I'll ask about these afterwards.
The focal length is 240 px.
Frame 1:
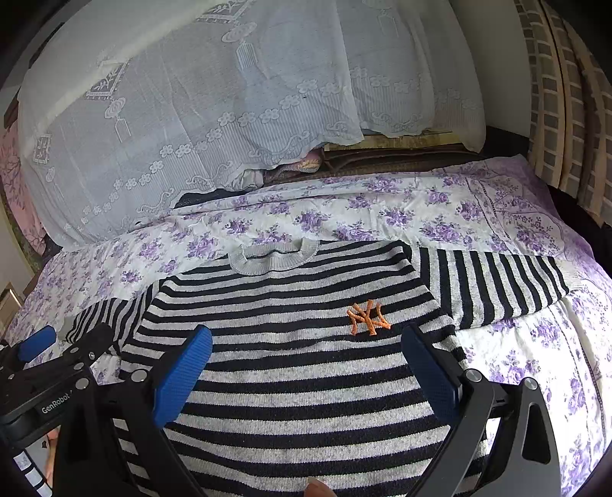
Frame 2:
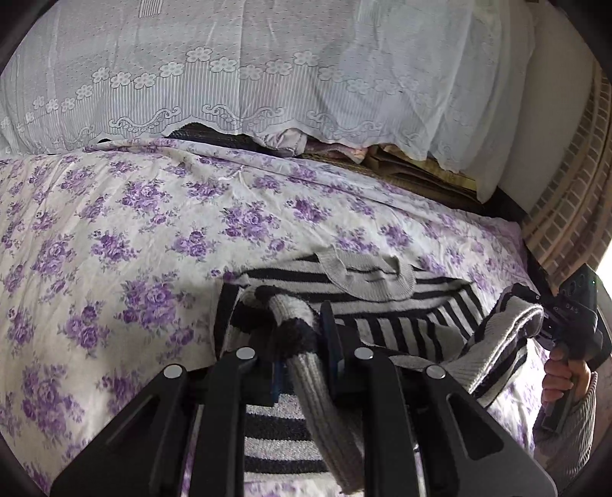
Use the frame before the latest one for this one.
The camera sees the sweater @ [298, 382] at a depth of 20.0 centimetres.
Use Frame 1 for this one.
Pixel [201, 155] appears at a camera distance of 58.0 centimetres.
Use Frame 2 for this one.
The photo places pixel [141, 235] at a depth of 23.2 centimetres.
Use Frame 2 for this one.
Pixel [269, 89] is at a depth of 38.6 centimetres.
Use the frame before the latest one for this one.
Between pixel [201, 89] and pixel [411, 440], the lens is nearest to pixel [411, 440].
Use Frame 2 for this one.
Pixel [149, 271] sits 21.1 centimetres from the camera.
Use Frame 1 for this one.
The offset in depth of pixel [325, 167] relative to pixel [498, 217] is 28.2 centimetres.
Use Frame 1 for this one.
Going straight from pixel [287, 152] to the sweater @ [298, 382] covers 53.9 centimetres.
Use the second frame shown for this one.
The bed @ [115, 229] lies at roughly 21.6 centimetres from the camera.
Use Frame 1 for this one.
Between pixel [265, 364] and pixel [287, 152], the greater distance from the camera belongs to pixel [287, 152].
